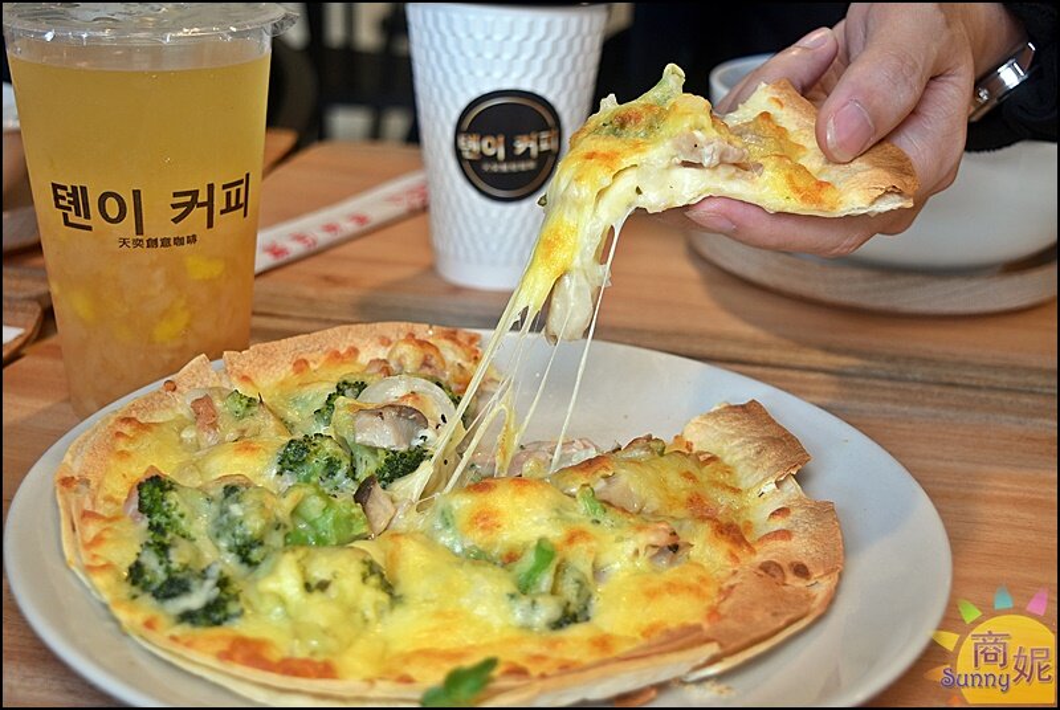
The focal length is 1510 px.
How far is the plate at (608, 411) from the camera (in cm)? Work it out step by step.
Endpoints: (6, 520), (944, 520)
True size ≈ 29.1 cm
Size in the image = 944 − 6 = 938 px
Distance from the camera = focal length × true size ÷ size in the image = 1510 × 29.1 ÷ 938 = 46.8 cm
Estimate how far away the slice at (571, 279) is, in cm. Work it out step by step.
Endpoints: (418, 491), (911, 165)
True size ≈ 18.9 cm
Size in the image = √((911 − 418)² + (491 − 165)²) = 591 px
Distance from the camera = focal length × true size ÷ size in the image = 1510 × 18.9 ÷ 591 = 48.3 cm
